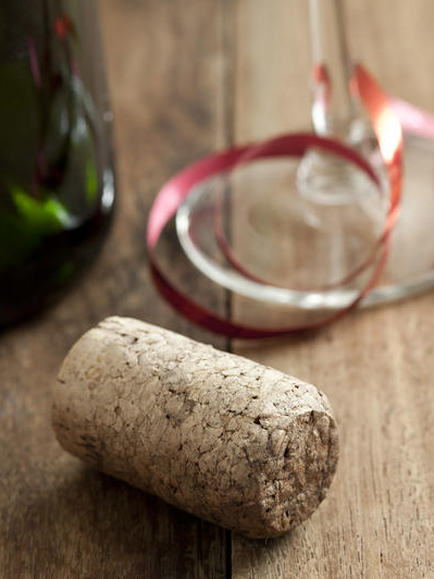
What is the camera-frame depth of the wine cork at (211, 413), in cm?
30.3
